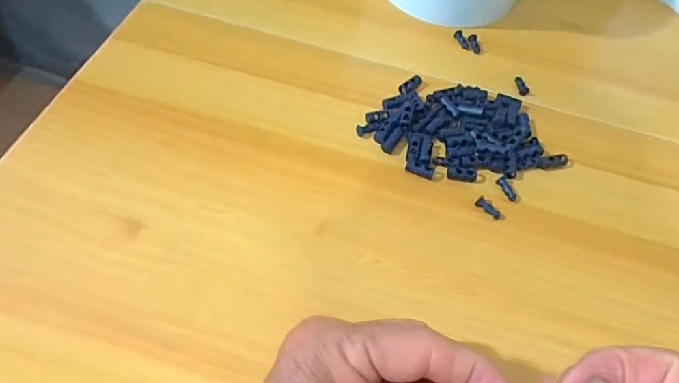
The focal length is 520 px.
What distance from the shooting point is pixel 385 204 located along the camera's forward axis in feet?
1.01

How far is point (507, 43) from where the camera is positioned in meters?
0.41

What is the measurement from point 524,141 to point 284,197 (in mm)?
161

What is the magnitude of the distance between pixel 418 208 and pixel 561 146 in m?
0.11

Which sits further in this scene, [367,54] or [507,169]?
[367,54]

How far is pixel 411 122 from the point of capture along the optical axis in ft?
1.12

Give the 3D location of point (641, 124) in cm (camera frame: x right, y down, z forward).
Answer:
(21.2, -4.7, 36.6)

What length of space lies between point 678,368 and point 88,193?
0.970 ft

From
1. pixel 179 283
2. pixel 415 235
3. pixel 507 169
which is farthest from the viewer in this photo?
pixel 507 169

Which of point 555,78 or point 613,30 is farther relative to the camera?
point 613,30

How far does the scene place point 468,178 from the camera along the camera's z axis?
32.3 centimetres

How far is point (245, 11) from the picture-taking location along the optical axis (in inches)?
15.90

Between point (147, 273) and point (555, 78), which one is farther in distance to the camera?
point (555, 78)

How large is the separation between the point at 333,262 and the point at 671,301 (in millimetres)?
190

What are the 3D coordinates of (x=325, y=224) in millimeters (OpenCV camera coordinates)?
(-8, 19, 298)

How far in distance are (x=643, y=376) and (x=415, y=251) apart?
5.12 inches

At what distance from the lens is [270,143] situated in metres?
0.33

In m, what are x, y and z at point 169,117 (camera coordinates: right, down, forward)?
(-0.110, -0.048, 0.337)

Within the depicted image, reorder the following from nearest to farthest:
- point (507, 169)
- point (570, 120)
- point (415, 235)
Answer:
1. point (415, 235)
2. point (507, 169)
3. point (570, 120)

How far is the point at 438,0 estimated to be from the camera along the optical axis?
41.4 centimetres

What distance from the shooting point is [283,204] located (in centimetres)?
30.3

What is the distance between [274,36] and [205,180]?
0.13 meters

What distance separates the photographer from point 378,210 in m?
0.31
